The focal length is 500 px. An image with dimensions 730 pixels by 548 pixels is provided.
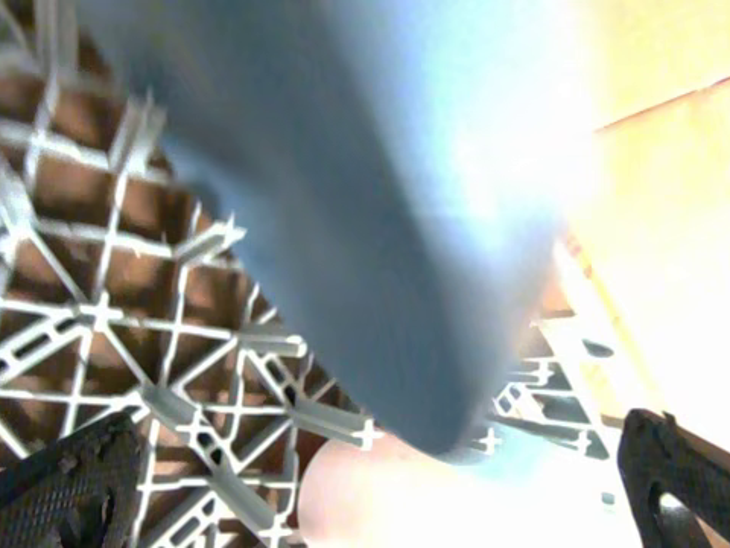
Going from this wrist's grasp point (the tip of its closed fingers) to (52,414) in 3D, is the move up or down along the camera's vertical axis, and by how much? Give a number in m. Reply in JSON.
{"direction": "down", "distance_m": 0.030}

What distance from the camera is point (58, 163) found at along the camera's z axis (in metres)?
0.235

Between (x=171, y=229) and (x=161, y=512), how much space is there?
143 mm

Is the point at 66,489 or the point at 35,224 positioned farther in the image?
the point at 35,224

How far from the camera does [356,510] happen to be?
0.246 meters

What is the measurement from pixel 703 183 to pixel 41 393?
0.425 meters

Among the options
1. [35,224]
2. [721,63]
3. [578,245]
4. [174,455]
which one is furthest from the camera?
[578,245]

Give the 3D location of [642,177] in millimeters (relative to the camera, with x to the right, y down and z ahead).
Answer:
(214, -74, 376)

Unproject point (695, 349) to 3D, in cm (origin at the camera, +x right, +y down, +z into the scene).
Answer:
(29.9, 6.8, 44.1)

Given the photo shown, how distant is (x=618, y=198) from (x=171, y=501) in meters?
0.383

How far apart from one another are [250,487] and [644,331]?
0.398 m

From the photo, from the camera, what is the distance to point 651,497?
0.082m

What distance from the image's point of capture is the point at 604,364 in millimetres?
316

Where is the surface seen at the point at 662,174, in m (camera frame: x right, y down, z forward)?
(0.222, -0.074, 0.365)

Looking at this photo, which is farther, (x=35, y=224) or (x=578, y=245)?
(x=578, y=245)

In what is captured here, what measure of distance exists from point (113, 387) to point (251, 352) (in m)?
0.069

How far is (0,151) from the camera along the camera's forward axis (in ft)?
0.724

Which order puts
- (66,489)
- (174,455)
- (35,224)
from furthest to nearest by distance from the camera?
(174,455) → (35,224) → (66,489)

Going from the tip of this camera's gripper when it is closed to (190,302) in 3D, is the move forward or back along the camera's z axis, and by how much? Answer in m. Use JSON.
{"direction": "forward", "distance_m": 0.168}

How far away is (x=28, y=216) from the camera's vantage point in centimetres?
22.5

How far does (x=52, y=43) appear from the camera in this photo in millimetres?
223

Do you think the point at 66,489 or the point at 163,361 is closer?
the point at 66,489

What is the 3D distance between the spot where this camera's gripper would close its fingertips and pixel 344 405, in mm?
206

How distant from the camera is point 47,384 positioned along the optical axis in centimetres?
22.4

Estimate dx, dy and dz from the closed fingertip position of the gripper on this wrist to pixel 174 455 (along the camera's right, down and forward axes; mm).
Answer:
(-95, 56, 151)

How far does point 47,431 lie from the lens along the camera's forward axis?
0.737 feet

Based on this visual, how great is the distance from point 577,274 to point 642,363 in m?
0.266
